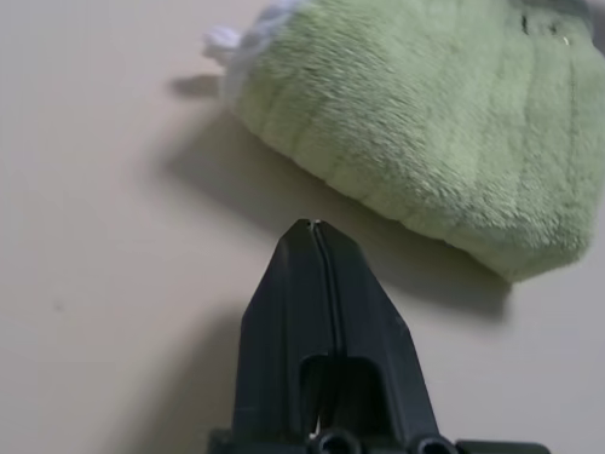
From where the picture was taken, the towel at (432, 119) is about 0.158 metres away.
From where the picture was taken, pixel (301, 211) is about 0.180 metres away.
From where the picture was taken, pixel (335, 246) is about 0.101 metres away.
From where the picture was taken, pixel (332, 217) is about 0.182 metres away.
From where the picture was taken, pixel (261, 243) is about 0.170 metres away.
From where the picture was taken, pixel (345, 55) is about 0.151 metres away.
